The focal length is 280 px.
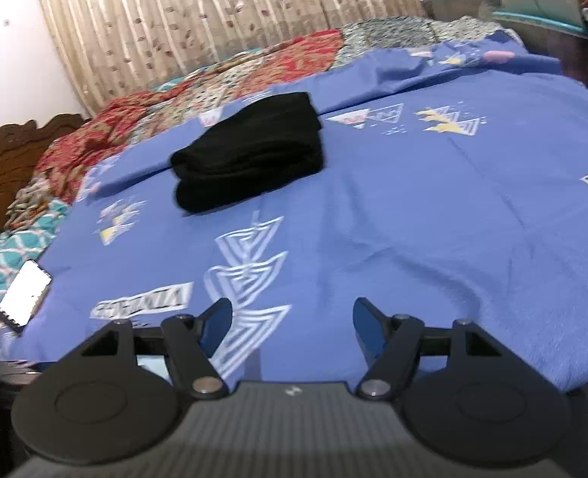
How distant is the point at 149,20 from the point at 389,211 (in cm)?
149.6

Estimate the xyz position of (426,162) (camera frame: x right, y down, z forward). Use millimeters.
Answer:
(143, -80, 264)

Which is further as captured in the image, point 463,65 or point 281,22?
point 281,22

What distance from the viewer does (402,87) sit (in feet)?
1.45

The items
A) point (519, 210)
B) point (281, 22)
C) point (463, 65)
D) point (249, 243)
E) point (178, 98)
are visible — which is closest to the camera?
point (519, 210)

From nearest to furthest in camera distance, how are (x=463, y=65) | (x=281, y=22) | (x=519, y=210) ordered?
(x=519, y=210) < (x=463, y=65) < (x=281, y=22)

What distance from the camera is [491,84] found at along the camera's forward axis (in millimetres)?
356

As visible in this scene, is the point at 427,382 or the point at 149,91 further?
the point at 149,91

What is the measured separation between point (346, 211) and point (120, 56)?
155.4 cm

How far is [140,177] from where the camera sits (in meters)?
0.62

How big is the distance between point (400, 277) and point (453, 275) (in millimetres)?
38

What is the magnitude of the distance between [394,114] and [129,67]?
4.745ft

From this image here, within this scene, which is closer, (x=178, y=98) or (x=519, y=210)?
(x=519, y=210)

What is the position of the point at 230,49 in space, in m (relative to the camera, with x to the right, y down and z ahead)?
(-0.311, -0.932, 1.103)

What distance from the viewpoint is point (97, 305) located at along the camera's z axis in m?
0.29

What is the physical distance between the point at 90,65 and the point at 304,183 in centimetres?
160.4

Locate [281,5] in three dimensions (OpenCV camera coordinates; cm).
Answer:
(-5.0, -109.7, 95.9)

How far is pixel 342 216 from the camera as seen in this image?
251 millimetres

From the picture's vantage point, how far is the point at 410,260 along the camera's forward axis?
190 mm

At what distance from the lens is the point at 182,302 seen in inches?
9.57

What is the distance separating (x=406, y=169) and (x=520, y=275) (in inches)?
6.50

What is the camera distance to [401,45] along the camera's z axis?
0.53 meters

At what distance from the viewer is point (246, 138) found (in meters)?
0.35
